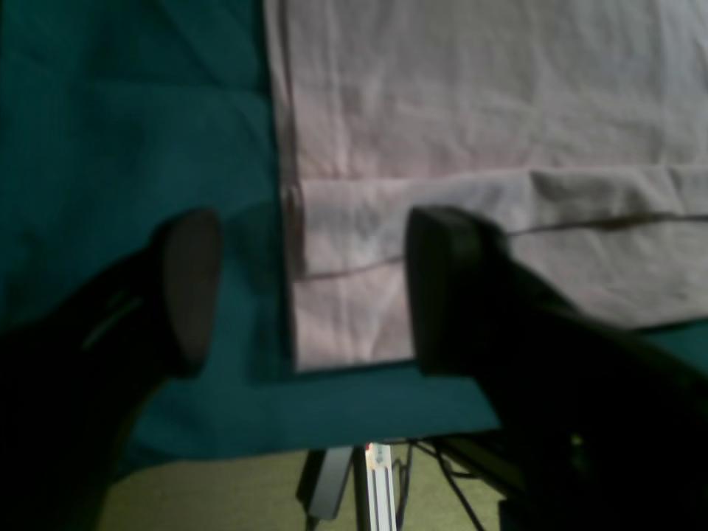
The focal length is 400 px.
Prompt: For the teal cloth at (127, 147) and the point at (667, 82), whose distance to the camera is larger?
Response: The point at (667, 82)

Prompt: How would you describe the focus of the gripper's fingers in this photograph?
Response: Blurred and out of focus.

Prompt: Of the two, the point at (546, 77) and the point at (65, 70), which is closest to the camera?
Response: The point at (65, 70)

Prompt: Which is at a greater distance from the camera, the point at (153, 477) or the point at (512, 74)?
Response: The point at (153, 477)

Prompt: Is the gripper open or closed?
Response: The gripper is open.

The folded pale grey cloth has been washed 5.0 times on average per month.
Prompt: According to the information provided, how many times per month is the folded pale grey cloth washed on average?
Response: The folded pale grey cloth is washed 5.0 times per month on average.

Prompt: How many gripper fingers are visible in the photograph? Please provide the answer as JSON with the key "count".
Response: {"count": 2}

